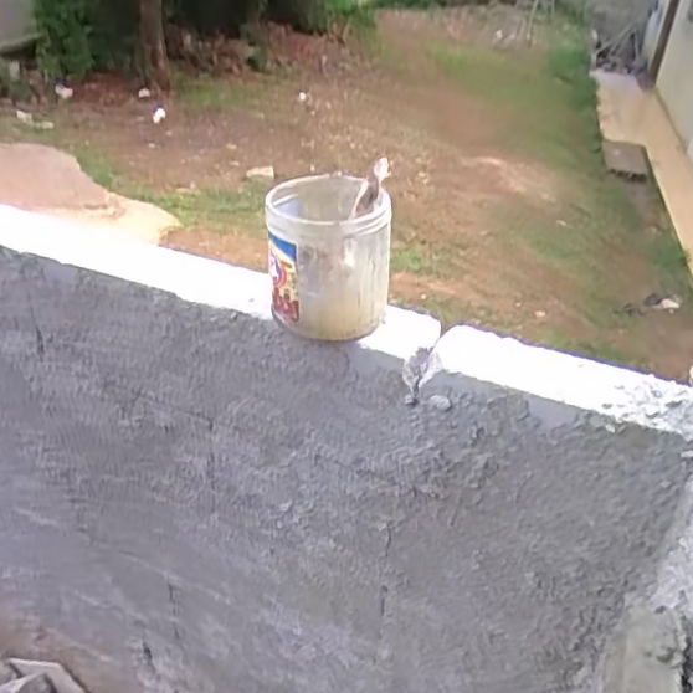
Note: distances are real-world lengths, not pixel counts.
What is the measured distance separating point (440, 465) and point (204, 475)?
0.39 metres

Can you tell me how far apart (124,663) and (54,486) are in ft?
1.56

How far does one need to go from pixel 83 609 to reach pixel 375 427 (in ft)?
3.10

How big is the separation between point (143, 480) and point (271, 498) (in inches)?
10.04

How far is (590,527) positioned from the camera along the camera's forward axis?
0.81 metres

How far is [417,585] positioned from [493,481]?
0.24 metres

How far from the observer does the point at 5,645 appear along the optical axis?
5.602ft

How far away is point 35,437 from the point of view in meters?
1.22

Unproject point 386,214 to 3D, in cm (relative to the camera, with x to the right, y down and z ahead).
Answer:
(4.4, -14.5, 76.0)

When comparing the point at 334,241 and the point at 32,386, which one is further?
the point at 32,386

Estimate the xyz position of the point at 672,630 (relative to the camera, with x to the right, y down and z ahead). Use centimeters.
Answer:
(24.7, 21.5, 52.7)

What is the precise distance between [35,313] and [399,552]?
2.084 ft

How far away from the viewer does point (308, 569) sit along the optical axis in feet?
3.52

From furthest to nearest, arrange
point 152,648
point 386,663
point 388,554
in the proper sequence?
1. point 152,648
2. point 386,663
3. point 388,554

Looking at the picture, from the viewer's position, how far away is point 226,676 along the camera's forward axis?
4.450 feet

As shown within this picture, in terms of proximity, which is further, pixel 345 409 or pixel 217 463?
pixel 217 463

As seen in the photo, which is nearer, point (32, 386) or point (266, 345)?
point (266, 345)

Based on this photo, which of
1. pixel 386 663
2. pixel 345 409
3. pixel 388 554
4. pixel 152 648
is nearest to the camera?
pixel 345 409

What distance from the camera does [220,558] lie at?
45.63 inches

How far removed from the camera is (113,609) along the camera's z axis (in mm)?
1380

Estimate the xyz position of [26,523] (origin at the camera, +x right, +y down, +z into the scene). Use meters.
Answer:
(-0.636, 0.352, 1.382)

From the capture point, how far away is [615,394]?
2.510 ft

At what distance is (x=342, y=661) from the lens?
45.37 inches
